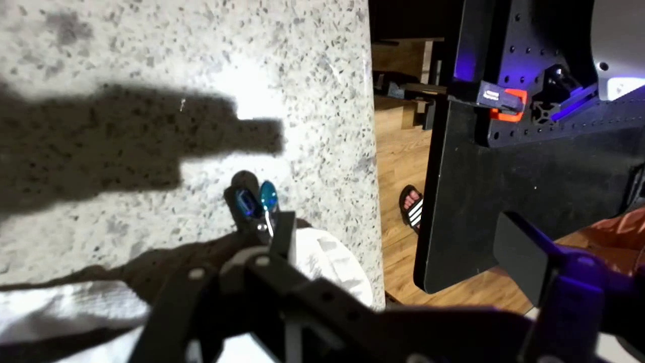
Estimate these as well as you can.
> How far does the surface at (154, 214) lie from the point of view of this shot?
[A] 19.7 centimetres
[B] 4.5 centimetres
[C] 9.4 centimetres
A
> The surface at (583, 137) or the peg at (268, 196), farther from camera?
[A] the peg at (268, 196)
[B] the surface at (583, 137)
B
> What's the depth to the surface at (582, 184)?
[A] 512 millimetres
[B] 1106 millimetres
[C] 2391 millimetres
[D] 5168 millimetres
A
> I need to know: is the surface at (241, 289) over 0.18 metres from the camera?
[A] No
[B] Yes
A
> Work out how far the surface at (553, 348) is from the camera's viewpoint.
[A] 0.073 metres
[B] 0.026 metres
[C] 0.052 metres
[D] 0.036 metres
A
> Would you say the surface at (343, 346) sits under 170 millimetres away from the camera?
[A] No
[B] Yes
B
